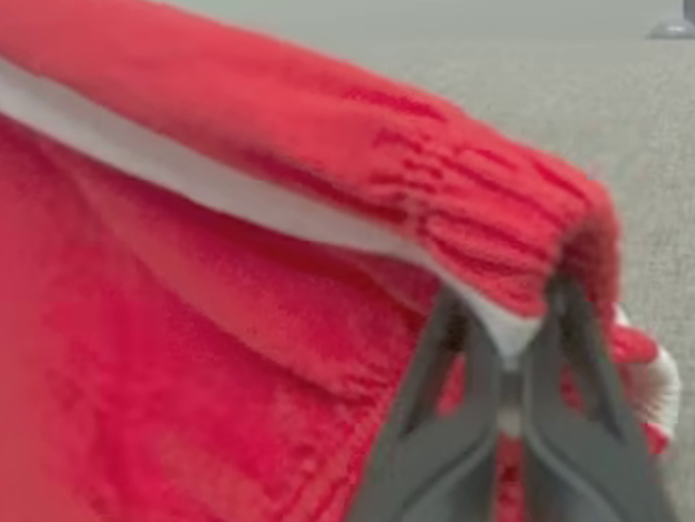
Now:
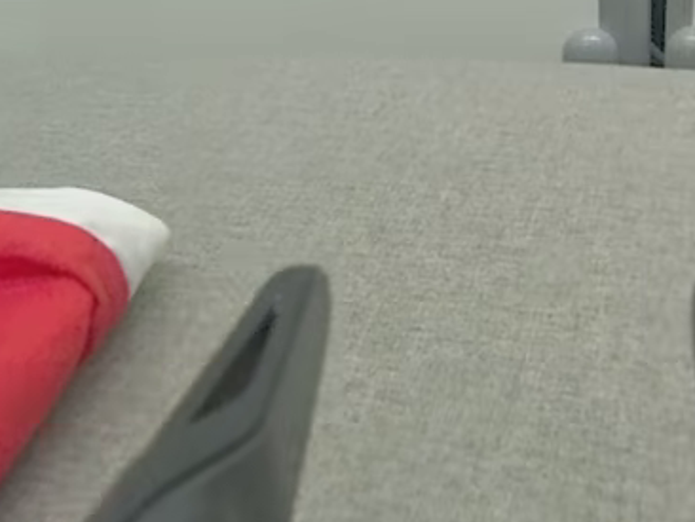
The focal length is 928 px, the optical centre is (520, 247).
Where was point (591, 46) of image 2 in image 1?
[676, 33]
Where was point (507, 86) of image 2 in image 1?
[598, 59]
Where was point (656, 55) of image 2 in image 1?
out of view
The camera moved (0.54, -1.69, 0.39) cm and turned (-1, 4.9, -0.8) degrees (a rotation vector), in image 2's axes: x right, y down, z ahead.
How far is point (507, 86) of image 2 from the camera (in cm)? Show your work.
In image 1: (598, 59)
Lens distortion: small
Without the rotation = (598, 59) rotated by (1, -4.9, 0.8) degrees = (521, 43)
Parallax in y = 43 - 86 = -43 px
Pixels from centre = 43 - 247 = -204 px
Depth = (focal length × move down - pixels from centre × move ahead) / parallax = (928 × (-1.69) - (-204) × 0.39) / (-43) = (-1568.32 - (-79.56)) / (-43) = -1488.76 / (-43) = 34.6 cm
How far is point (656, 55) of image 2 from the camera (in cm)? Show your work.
In image 1: out of view, so can't triangulate
Estimated depth ≈ 65.4 cm
